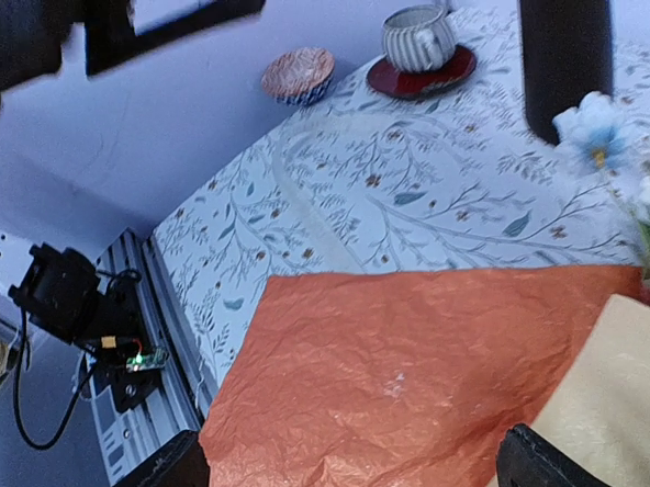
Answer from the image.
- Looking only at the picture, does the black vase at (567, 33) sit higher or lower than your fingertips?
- higher
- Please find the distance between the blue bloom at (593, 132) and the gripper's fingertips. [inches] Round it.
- 10 in
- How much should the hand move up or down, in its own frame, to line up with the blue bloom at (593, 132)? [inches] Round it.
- 3 in up
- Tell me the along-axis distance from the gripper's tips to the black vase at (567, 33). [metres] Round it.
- 0.22 m
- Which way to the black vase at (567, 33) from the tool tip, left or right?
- right
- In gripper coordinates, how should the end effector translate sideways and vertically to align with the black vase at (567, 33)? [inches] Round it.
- 7 in to the right, 6 in up
